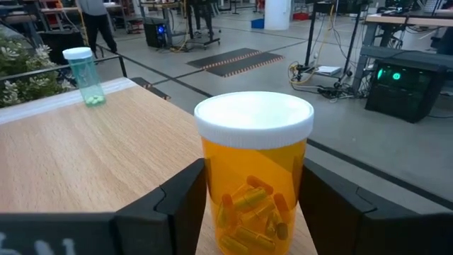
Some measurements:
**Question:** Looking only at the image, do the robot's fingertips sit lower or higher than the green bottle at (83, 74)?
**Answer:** In the image, the robot's fingertips appear lower than the green bottle at (83, 74).

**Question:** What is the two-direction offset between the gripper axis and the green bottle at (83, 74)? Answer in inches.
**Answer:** It's 7 in to the left and 1 in up.

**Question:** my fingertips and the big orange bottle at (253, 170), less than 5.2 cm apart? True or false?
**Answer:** True.

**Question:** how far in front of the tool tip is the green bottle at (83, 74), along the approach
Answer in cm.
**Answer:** Around 16 cm to go.

